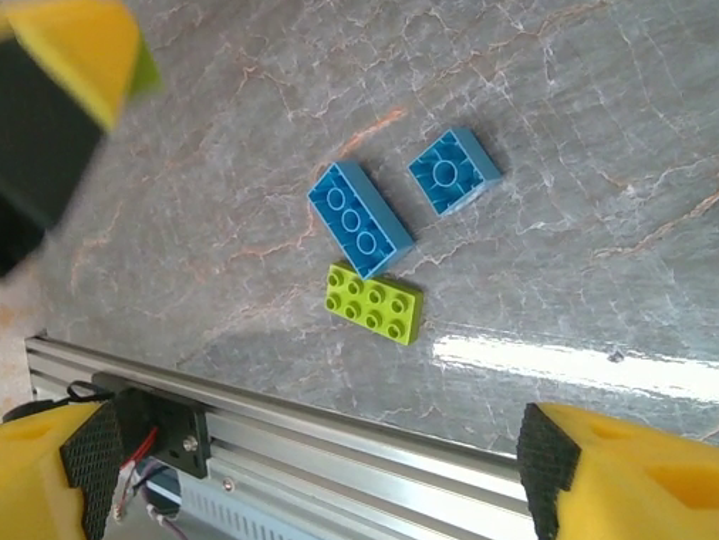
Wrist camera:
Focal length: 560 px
Q1. Tell me which is farther from the gripper's fingertips, the square blue brick at (453, 169) or the small lime brick at (372, 306).
A1. small lime brick

Q2. As pictured, are the gripper fingers to the right or the left of the long blue brick at (360, 219)?
A2. left

Q3. Measured from the long blue brick at (360, 219), is the small lime brick at (372, 306) up or down in the camera frame?
A3. down

Q4. Moving forward 44 cm, would the gripper's fingertips go farther than the long blue brick at (360, 219)? Return a boolean.
A4. true

